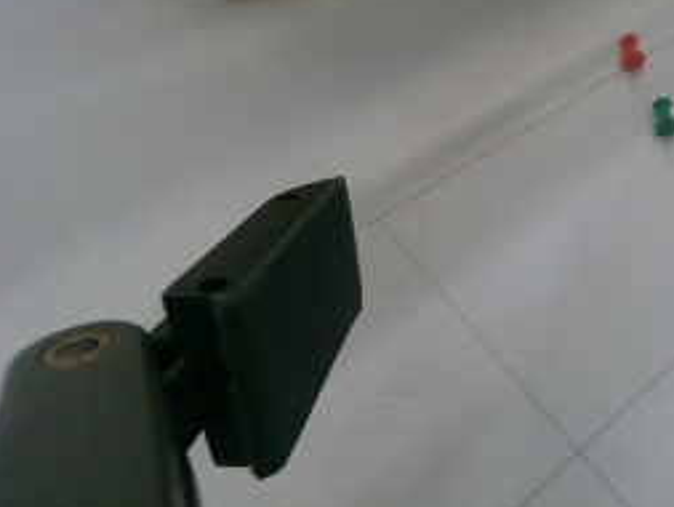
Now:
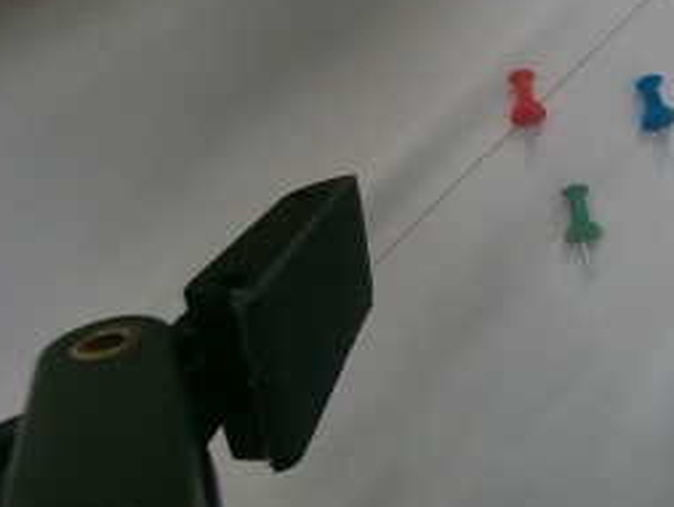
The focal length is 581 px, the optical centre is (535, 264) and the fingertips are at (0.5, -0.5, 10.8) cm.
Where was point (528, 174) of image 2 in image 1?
[628, 98]
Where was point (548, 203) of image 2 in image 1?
[641, 114]
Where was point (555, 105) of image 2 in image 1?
[651, 60]
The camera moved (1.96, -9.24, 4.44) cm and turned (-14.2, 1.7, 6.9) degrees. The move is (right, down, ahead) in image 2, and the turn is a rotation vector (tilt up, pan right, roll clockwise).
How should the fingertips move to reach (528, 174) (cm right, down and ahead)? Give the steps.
Same point in image 1: (628, 98)
Lens distortion: small
Without the rotation = (628, 98) rotated by (14.2, -1.7, -6.9) degrees = (588, -83)
Disparity in y = -83 − 174 = -257 px
Pixels from centre = -83 − 264 = -347 px
Depth = (focal length × move down − pixels from centre × move ahead) ÷ disparity = (581 × (-9.24) − (-347) × 4.44) ÷ (-257) = (-5368.44 − (-1540.68)) ÷ (-257) = -3827.76 ÷ (-257) = 14.9 cm
Right of the camera = (x − centre x) × depth ÷ focal length = (528 − 535) × 14.9 ÷ 581 = -0.2 cm
Down from the camera = (y − centre y) × depth ÷ focal length = (174 − 264) × 14.9 ÷ 581 = -2.3 cm
From the fingertips = (right, down, depth) − fingertips = (-0.2, -2.3, 14.9) − (0.5, -0.5, 10.8) = (-0.7, -1.8, 4.1) cm
Between the fingers? no
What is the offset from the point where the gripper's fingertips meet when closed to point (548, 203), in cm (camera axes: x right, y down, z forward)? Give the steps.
Same point in image 1: (641, 114)
Lens distortion: small
Without the rotation = (641, 114) rotated by (14.2, -1.7, -6.9) degrees = (604, -65)
Disparity in y = -65 − 203 = -268 px
Pixels from centre = -65 − 264 = -329 px
Depth = (focal length × move down − pixels from centre × move ahead) ÷ disparity = (581 × (-9.24) − (-329) × 4.44) ÷ (-268) = (-5368.44 − (-1460.76)) ÷ (-268) = -3907.68 ÷ (-268) = 14.6 cm
Right of the camera = (x − centre x) × depth ÷ focal length = (548 − 535) × 14.6 ÷ 581 = 0.3 cm
Down from the camera = (y − centre y) × depth ÷ focal length = (203 − 264) × 14.6 ÷ 581 = -1.5 cm
From the fingertips = (right, down, depth) − fingertips = (0.3, -1.5, 14.6) − (0.5, -0.5, 10.8) = (-0.2, -1.0, 3.8) cm
Between the fingers? no
